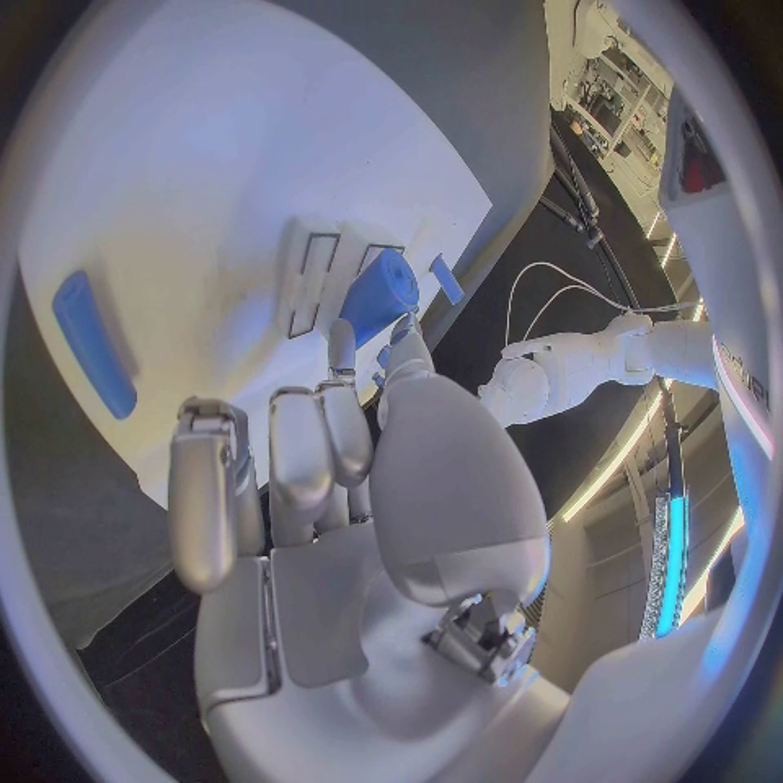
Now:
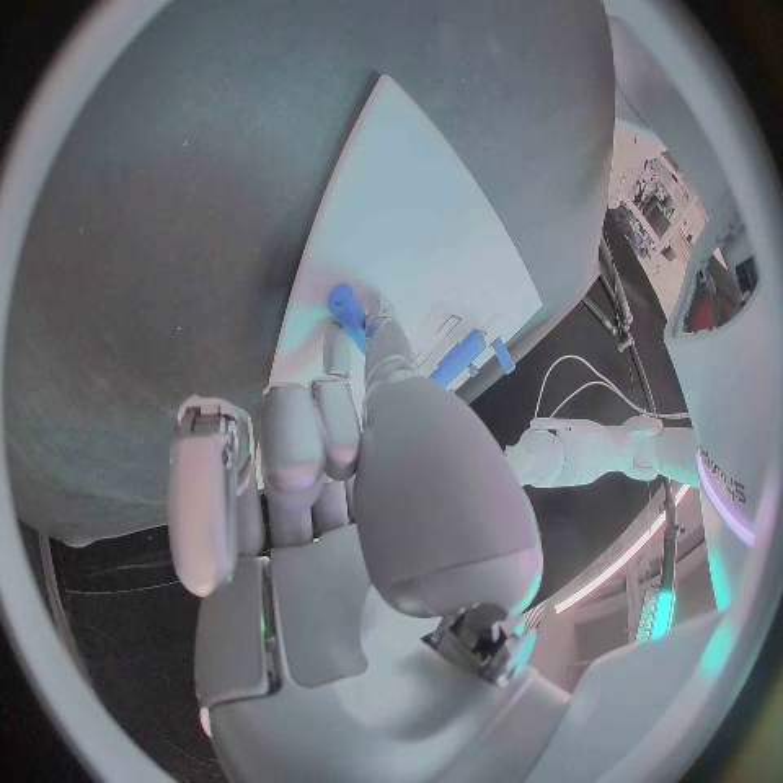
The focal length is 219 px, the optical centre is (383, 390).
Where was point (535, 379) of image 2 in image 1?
[500, 297]
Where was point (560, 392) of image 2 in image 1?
[531, 306]
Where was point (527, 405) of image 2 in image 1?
[497, 328]
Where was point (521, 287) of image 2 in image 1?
[450, 177]
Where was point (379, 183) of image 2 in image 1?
out of view
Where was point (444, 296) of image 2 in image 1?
[295, 212]
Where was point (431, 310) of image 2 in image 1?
[282, 245]
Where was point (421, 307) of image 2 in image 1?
[258, 247]
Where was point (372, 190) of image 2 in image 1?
out of view
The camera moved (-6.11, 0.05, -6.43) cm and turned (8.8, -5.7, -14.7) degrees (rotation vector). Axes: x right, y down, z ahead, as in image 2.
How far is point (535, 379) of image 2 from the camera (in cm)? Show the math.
Match in image 1: (500, 297)
Lens distortion: too large to triangulate
Estimated depth ≈ 64.5 cm
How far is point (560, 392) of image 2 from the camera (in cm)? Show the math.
Match in image 1: (531, 306)
Lens distortion: too large to triangulate
Estimated depth ≈ 59.9 cm
